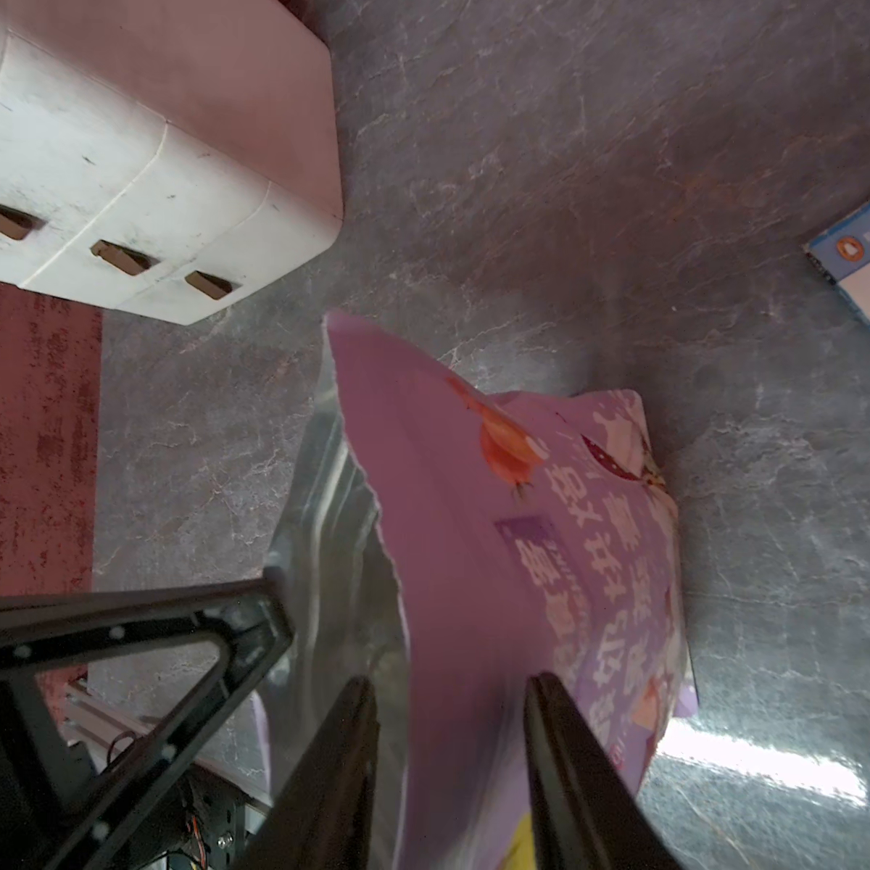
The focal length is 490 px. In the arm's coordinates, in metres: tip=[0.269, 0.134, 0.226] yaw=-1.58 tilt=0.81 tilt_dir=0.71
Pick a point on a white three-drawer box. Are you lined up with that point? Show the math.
White three-drawer box: pixel (72, 151)
Where the gripper would land if lowered straight down: (667, 563)
Offset right in the image ~ -0.288 m
Offset up in the image ~ 0.225 m
Image right, in the arm's axes = (cos(yaw), sin(yaw)) = (cos(-1.58), sin(-1.58)) = (-0.009, -1.000)
Image up, in the arm's axes = (-sin(yaw), cos(yaw)) = (1.000, -0.009)
Move = offset right * image right + offset up * image up = -0.288 * (-0.009, -1.000) + 0.225 * (1.000, -0.009) = (0.228, 0.286) m
Goal = tip + move = (0.269, 0.134) + (0.228, 0.286) = (0.497, 0.420) m
Length of the move = sqrt(0.228**2 + 0.286**2) = 0.366 m
Lined up (within 0.02 m)? 0.366 >= 0.02, so no
